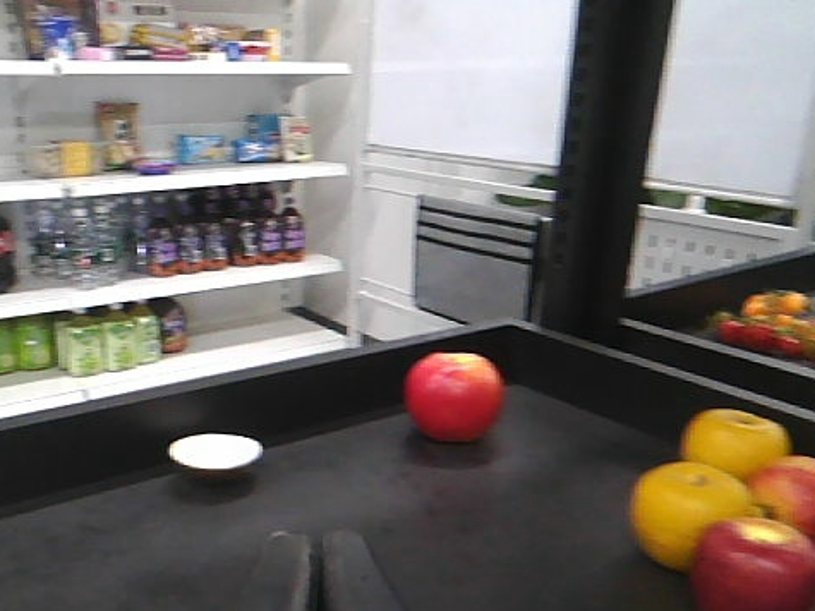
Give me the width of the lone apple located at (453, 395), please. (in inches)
3.8 inches

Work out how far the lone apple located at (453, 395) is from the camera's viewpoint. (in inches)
32.6 inches

